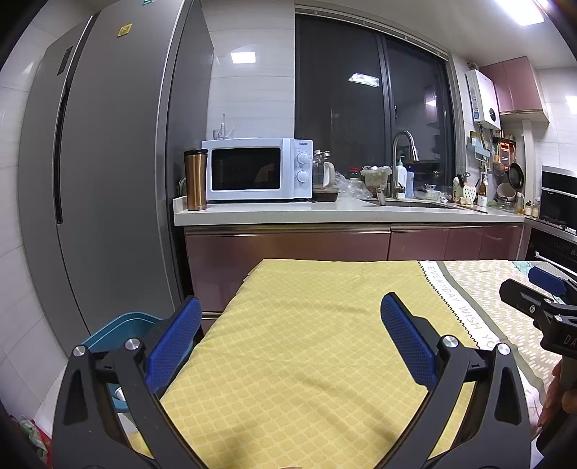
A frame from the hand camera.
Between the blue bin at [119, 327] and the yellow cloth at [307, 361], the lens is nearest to the yellow cloth.
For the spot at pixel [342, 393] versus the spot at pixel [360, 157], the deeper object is the spot at pixel [360, 157].
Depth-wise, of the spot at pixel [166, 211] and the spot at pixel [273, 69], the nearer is the spot at pixel [166, 211].
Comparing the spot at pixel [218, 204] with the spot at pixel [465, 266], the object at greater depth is the spot at pixel [218, 204].
